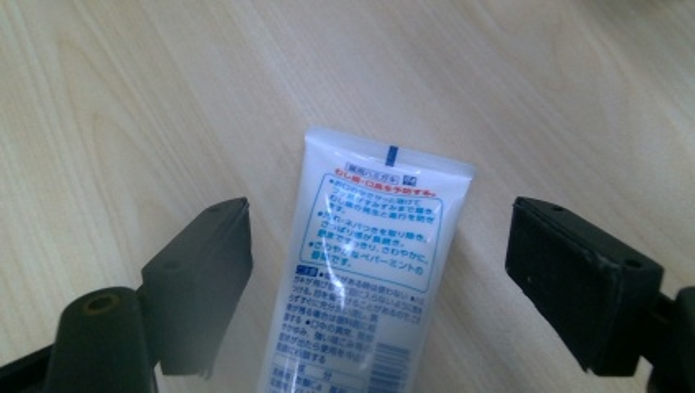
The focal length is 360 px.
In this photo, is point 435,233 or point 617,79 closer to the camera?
point 435,233

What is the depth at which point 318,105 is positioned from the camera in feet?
0.47

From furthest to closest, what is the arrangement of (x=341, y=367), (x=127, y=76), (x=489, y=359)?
1. (x=127, y=76)
2. (x=489, y=359)
3. (x=341, y=367)

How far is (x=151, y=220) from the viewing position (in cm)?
13.5

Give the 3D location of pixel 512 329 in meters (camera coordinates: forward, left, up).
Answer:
(0.125, -0.058, -0.047)

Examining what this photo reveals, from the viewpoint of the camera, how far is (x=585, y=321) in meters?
0.07

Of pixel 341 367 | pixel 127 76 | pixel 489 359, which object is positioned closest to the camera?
pixel 341 367

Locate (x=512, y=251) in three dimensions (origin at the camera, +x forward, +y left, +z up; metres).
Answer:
(0.096, -0.044, -0.015)

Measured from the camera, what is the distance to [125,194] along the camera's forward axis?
5.41 inches

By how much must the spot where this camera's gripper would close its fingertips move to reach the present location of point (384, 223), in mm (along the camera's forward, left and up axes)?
(3, -3, -2)

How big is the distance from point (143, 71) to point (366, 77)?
0.305 ft

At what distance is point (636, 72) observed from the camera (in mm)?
142

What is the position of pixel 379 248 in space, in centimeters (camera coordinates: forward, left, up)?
(11.1, -1.0, -1.6)

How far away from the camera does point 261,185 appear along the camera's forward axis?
0.450 feet

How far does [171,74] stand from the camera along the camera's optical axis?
0.15m

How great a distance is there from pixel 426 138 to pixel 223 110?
82 mm

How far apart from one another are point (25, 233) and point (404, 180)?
0.475ft

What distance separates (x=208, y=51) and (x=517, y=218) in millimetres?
135

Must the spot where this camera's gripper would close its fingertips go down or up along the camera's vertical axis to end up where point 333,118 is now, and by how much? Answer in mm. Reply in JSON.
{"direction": "up", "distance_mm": 37}

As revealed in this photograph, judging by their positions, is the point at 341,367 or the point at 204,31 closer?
the point at 341,367

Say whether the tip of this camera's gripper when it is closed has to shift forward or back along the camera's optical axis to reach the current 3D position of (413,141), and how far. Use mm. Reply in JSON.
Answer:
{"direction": "forward", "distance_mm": 27}

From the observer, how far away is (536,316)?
126 mm

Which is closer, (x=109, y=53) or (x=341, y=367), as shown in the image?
(x=341, y=367)

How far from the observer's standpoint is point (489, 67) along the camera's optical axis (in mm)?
144

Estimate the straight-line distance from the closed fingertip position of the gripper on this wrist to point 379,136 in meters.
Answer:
0.04

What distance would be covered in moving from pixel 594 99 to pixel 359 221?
4.25 inches

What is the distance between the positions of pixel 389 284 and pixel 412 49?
0.10m
